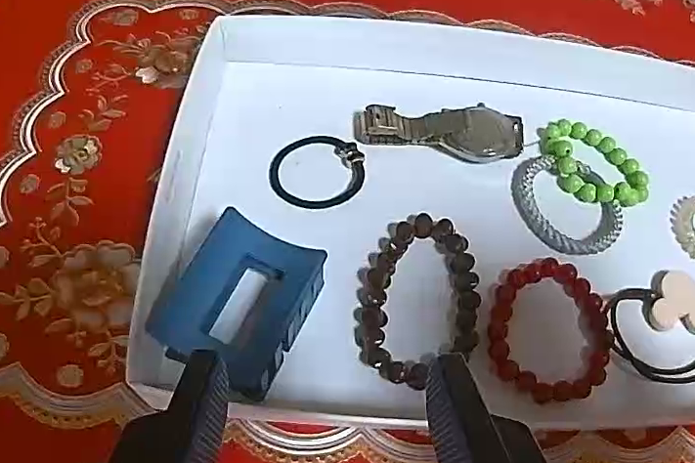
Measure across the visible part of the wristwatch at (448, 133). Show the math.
True size ≈ 8.9 cm
Opposite edges: (353, 133), (523, 133)
Size in pixels = 523 - 353 = 170 px
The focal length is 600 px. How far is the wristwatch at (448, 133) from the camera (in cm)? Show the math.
Depth = focal length * true size / size in pixels = 600 * 8.9 / 170 = 31.4 cm
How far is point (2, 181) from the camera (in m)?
0.292
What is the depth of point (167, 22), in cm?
35.8
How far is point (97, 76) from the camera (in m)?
0.332
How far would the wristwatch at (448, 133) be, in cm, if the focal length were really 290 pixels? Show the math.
Depth = focal length * true size / size in pixels = 290 * 8.9 / 170 = 15.2 cm
